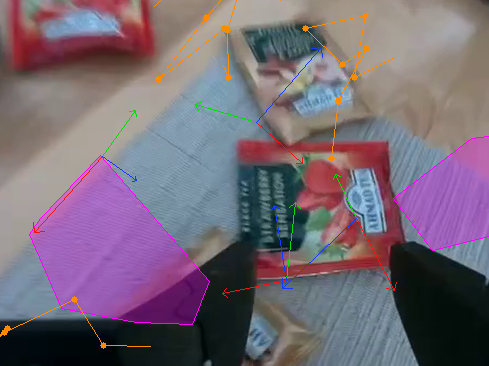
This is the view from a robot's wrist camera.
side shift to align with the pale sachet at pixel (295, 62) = 0.008 m to the left.
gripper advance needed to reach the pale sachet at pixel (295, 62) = 0.107 m.
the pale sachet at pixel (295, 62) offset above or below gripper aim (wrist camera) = 0.053 m up.
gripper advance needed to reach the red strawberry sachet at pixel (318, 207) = 0.048 m.
